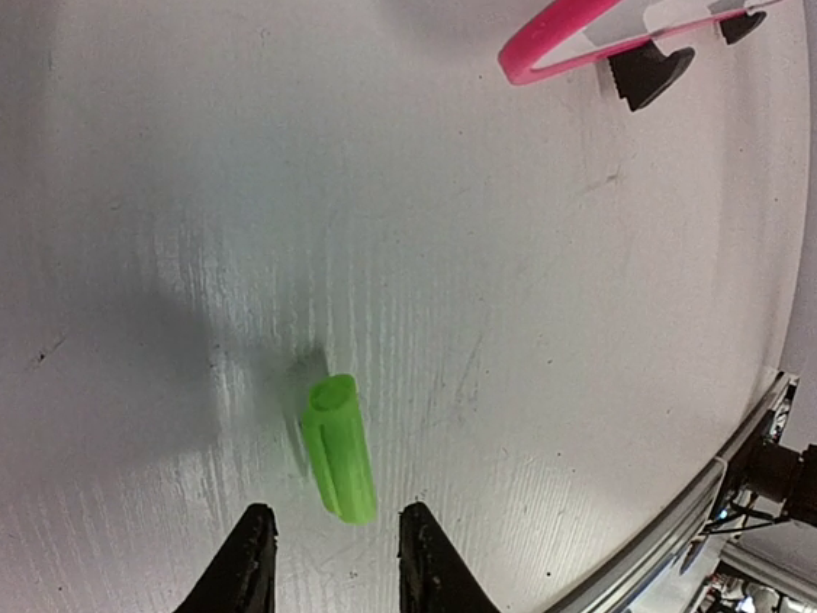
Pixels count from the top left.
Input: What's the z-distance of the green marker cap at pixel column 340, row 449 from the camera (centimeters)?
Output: roughly 11.1cm
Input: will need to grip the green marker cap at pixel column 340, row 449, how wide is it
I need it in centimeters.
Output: roughly 1.5cm
